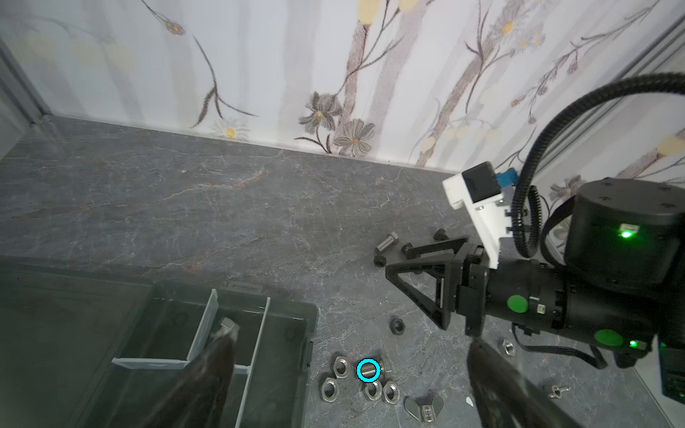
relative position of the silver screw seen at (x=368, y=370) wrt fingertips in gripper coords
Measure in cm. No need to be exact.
right 3 / down 24 / forward 14
